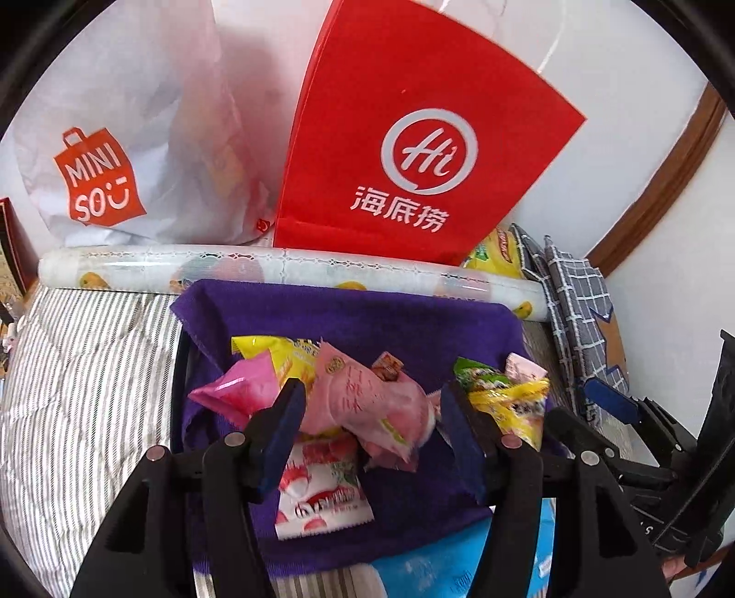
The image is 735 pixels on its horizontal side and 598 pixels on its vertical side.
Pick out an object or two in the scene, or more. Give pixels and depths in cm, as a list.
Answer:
- red-and-white lychee-print sachet (322,492): 14.1 cm
- bright pink foil pouch (239,387): 14.0 cm

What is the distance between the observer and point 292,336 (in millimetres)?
231

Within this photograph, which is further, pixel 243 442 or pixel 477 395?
pixel 477 395

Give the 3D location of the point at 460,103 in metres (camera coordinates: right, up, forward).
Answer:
(0.068, 0.163, 0.168)

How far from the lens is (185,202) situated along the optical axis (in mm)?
177

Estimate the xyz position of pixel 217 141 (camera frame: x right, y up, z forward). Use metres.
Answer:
(-0.124, 0.136, 0.169)

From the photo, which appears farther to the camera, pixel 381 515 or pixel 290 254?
pixel 290 254

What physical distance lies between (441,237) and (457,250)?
32mm

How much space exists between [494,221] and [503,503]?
289 mm

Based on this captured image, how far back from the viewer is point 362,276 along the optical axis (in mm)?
250

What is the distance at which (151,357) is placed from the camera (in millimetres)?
176

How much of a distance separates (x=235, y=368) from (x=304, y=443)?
0.192ft

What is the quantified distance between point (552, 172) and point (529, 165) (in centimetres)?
21.8

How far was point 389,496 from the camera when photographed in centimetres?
18.0

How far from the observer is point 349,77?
0.15 m

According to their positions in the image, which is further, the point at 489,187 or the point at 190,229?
the point at 489,187

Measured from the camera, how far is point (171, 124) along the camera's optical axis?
11.7 centimetres

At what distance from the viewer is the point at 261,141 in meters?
0.26
